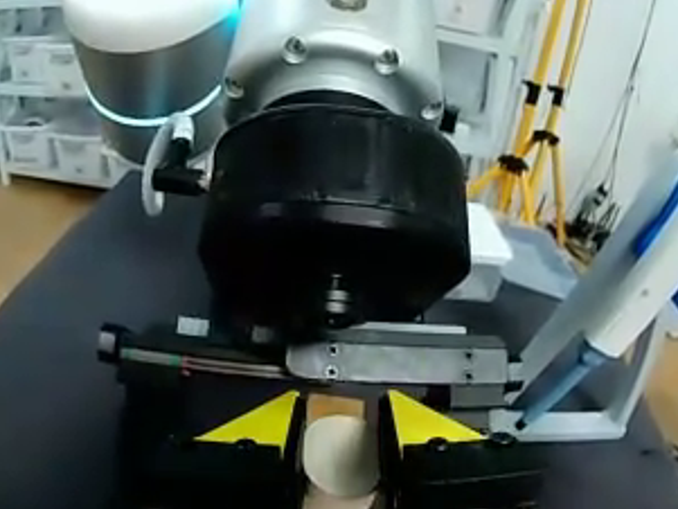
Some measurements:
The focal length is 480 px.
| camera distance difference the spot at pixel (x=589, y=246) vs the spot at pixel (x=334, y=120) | 2.26 metres. |
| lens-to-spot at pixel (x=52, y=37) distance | 1.64 metres. |
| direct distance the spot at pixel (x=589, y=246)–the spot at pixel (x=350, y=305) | 2.63 metres. |
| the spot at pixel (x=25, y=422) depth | 0.31 metres. |
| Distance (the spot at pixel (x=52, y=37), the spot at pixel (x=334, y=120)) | 2.18 metres. |
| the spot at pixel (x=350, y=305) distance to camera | 0.12 metres. |
